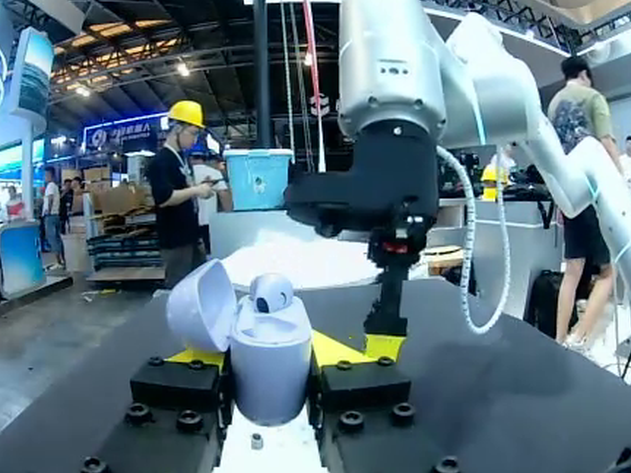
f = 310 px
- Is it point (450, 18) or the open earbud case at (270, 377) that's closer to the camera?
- the open earbud case at (270, 377)
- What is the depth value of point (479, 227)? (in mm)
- 2118 mm
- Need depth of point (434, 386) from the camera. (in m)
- 0.297 m
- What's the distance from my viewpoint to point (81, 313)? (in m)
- 1.996 m
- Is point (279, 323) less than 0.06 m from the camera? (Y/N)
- N
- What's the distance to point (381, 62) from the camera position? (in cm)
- 21.2 cm
